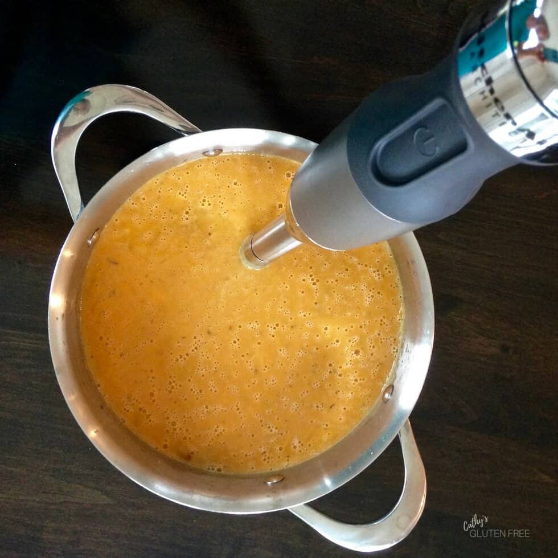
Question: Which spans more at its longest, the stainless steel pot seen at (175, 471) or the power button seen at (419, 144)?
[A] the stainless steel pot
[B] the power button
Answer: A

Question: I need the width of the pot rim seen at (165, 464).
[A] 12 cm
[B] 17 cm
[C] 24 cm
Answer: C

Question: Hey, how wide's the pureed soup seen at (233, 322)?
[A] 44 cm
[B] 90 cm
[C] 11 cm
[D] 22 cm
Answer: D

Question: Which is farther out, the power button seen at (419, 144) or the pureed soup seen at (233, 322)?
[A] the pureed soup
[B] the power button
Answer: A

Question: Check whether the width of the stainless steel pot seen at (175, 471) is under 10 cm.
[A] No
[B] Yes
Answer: A

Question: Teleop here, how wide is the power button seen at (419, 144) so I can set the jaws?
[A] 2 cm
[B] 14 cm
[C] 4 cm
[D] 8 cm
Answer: A

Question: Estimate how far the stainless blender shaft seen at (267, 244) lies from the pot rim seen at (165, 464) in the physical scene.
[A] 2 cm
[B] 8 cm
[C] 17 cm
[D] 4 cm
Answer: C

